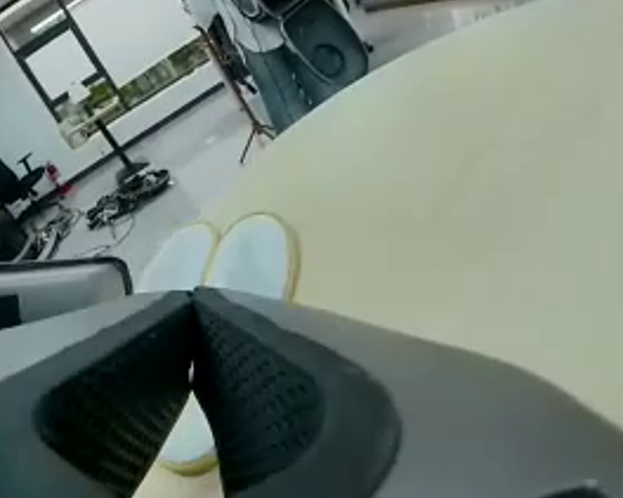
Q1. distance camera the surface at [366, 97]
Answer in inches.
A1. Approx. 24.2 in

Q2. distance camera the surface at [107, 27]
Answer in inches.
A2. Approx. 127.5 in

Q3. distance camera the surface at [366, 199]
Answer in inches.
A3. Approx. 16.8 in

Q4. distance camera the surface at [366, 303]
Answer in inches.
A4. Approx. 12.9 in

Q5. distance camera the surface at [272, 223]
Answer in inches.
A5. Approx. 18.0 in

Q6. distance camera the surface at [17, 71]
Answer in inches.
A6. Approx. 114.7 in

